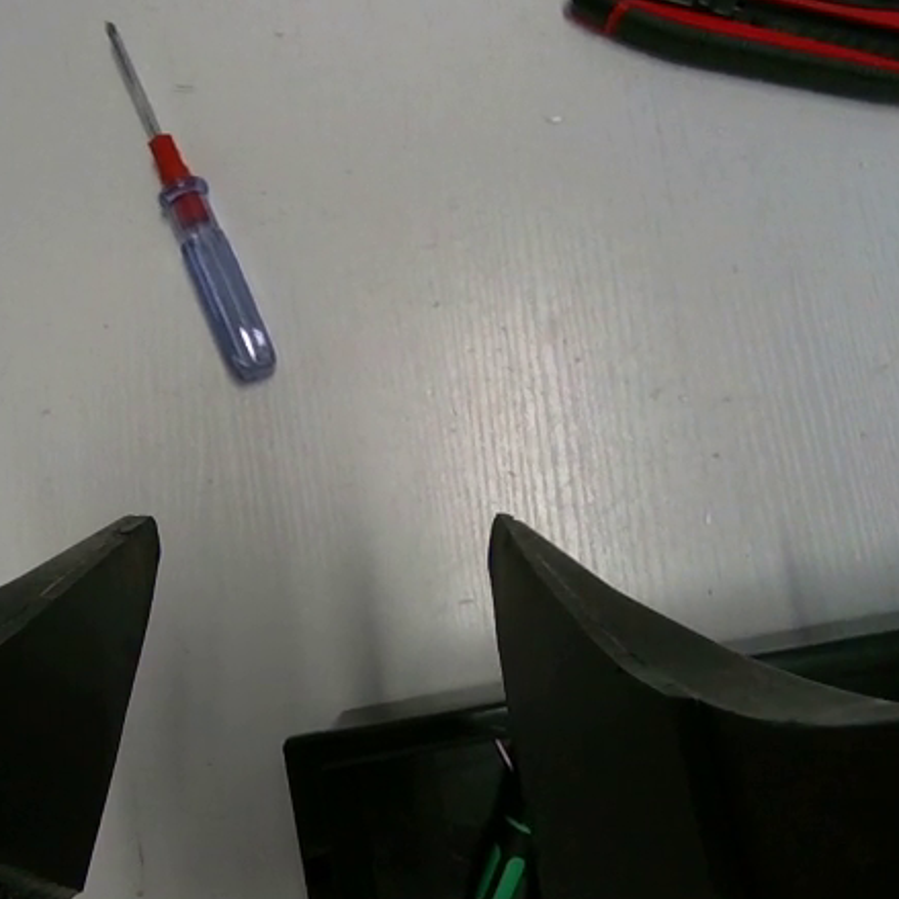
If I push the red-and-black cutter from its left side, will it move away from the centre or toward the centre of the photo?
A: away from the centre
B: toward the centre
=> A
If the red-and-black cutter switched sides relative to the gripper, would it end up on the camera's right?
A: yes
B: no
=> B
